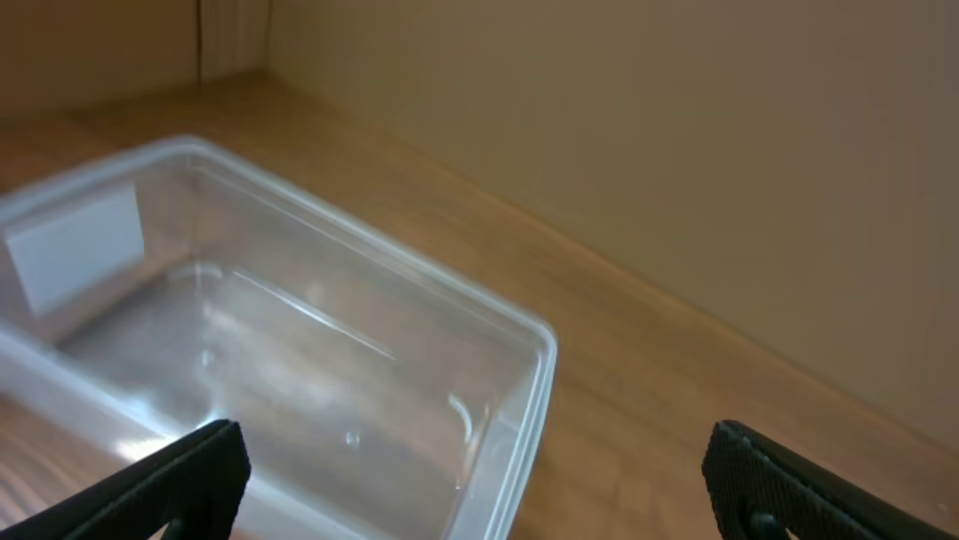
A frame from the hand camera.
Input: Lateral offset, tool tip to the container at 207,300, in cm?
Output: Left 21.3 cm
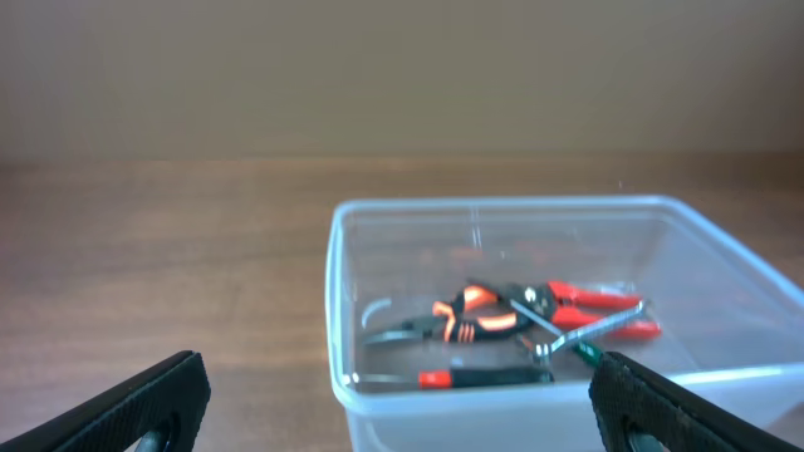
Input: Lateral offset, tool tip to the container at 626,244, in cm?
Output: Right 21.2 cm
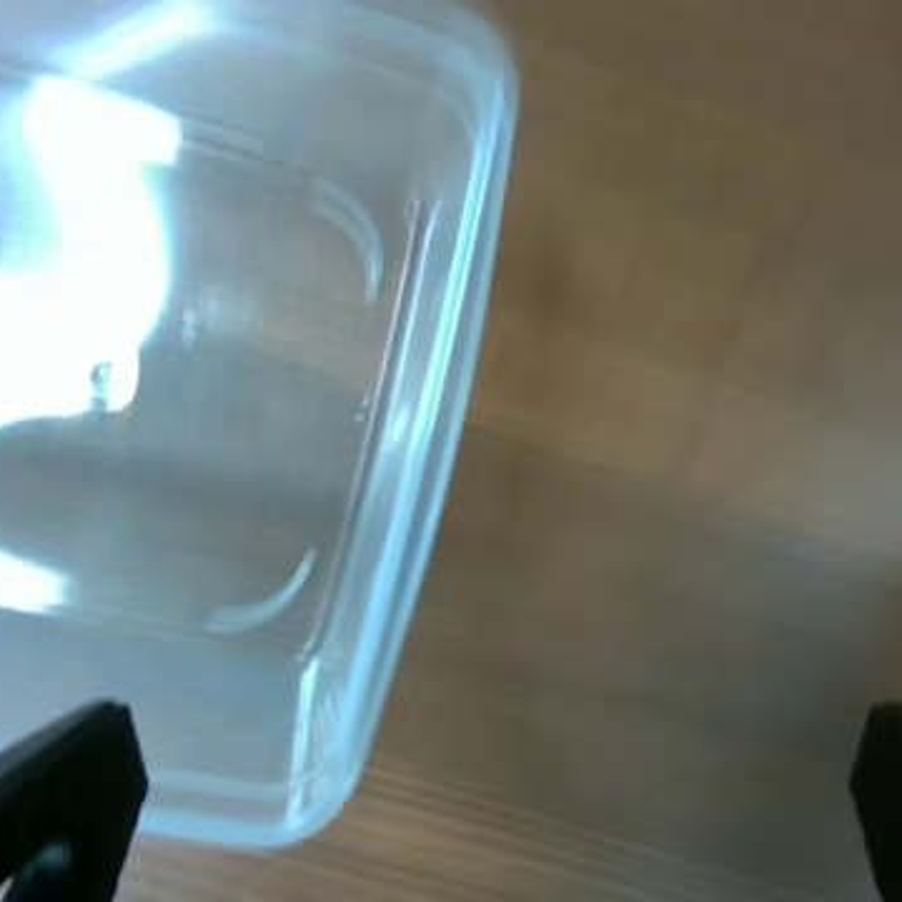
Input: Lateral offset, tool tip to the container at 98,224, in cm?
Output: Left 12.4 cm
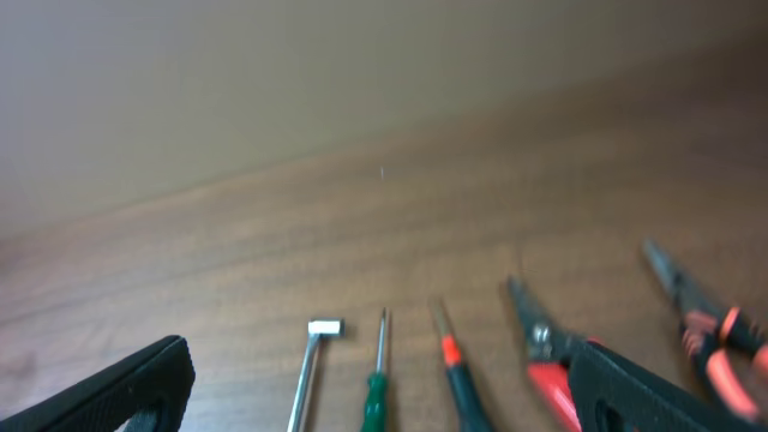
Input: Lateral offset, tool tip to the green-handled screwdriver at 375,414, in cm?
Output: Left 0.4 cm
